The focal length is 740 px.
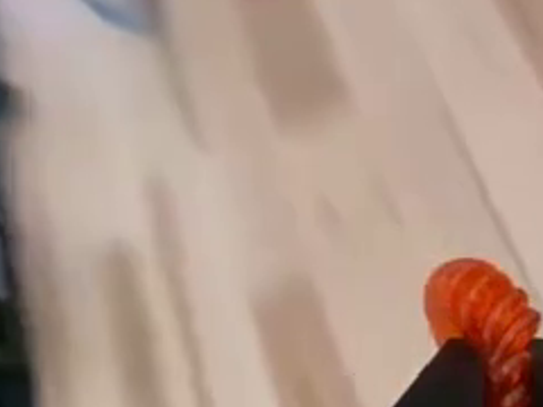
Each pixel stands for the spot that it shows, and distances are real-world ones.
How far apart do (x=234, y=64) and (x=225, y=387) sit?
18.5cm

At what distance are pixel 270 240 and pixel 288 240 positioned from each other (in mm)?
11

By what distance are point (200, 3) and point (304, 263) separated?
19.5cm

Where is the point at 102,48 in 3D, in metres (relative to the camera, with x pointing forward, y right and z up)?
(0.513, -0.105, 0.099)

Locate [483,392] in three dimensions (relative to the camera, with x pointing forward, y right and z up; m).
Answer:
(0.083, 0.025, -0.022)

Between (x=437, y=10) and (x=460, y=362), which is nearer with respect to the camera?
(x=460, y=362)

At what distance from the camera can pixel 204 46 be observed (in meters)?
0.460

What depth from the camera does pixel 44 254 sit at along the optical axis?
47.5 cm

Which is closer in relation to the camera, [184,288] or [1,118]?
[184,288]

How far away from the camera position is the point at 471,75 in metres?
0.350

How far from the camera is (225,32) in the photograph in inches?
17.88

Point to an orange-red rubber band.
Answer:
(505, 390)

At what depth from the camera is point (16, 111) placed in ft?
1.766

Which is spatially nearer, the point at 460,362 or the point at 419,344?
the point at 460,362

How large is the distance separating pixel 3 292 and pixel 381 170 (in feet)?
0.779

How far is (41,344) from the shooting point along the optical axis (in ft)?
1.476

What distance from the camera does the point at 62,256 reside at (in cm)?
46.6

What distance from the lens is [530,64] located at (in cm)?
33.3
